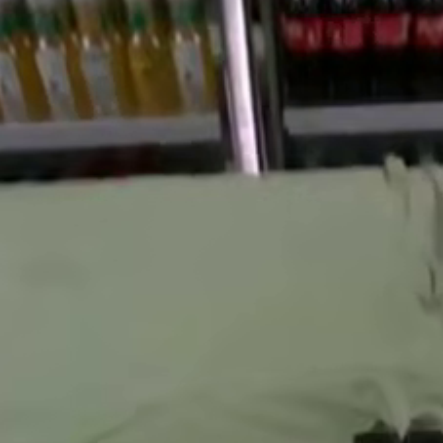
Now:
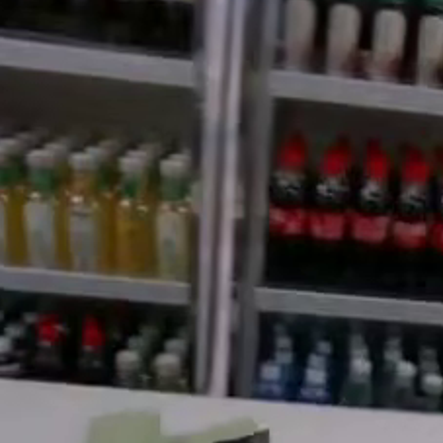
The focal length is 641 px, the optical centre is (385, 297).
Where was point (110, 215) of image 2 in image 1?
[123, 53]
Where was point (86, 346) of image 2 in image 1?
hidden
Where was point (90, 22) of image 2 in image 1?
out of view
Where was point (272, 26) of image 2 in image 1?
out of view
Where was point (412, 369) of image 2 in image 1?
out of view
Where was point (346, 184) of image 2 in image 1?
out of view
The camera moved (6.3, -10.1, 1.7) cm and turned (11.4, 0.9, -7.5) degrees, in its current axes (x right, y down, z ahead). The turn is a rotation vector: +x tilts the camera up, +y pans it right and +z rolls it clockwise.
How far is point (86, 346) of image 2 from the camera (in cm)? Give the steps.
Same point in image 1: hidden, so can't triangulate
Estimated depth: about 111.9 cm
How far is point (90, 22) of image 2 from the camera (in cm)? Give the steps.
Same point in image 1: out of view, so can't triangulate
Estimated depth: about 102.3 cm
